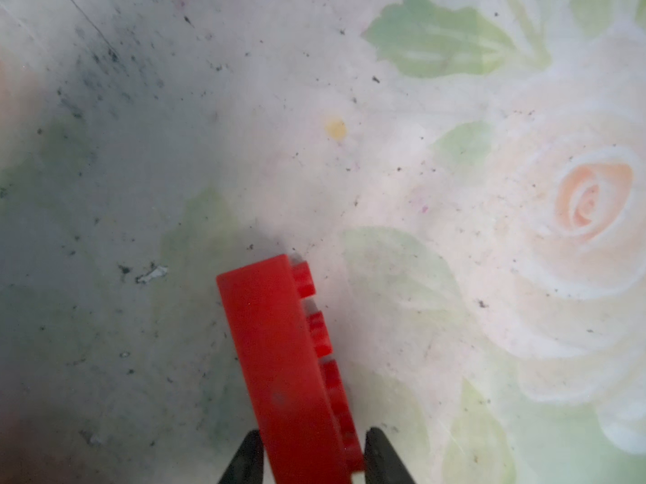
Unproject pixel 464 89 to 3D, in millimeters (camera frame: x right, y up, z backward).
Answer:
(48, 48, -108)

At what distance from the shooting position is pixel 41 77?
0.334 feet

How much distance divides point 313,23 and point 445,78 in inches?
1.89

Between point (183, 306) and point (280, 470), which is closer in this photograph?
point (280, 470)

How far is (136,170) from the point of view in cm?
10.3

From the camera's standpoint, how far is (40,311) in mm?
99

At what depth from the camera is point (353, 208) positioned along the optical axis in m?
0.105

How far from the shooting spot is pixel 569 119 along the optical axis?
109 mm

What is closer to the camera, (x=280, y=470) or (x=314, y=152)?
(x=280, y=470)

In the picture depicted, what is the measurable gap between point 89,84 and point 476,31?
131 mm

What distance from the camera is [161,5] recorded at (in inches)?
4.13

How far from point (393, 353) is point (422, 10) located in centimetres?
10.9

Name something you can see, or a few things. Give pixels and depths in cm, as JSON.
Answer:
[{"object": "red lego brick", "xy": [284, 374], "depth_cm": 8.0}]

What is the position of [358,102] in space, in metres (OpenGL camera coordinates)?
(0.012, 0.044, -0.107)

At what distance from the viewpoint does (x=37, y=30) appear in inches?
4.03

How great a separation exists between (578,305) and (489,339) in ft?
0.108

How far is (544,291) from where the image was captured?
106 mm
